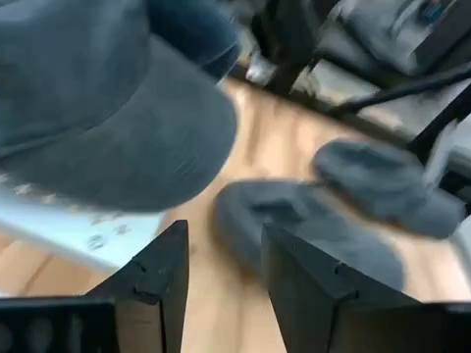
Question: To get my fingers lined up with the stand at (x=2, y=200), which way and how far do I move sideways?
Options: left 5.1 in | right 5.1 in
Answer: left 5.1 in

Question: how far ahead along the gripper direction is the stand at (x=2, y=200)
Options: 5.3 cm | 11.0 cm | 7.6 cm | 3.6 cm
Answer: 7.6 cm

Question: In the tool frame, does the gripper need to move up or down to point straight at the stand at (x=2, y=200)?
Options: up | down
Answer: down

